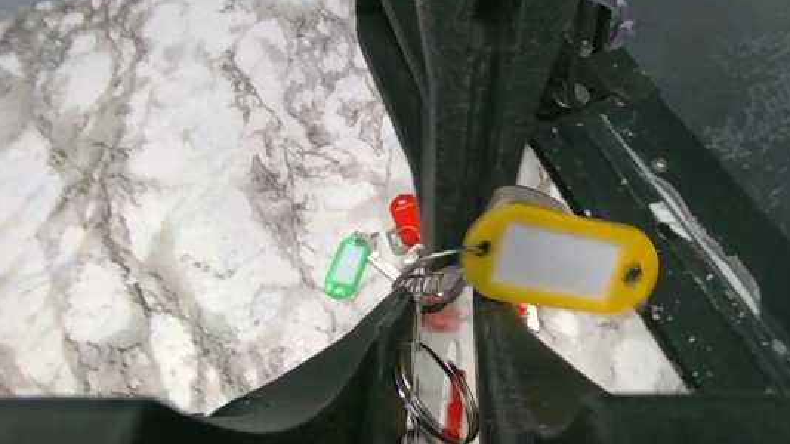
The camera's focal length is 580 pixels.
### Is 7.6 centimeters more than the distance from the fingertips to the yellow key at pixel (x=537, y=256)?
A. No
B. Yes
B.

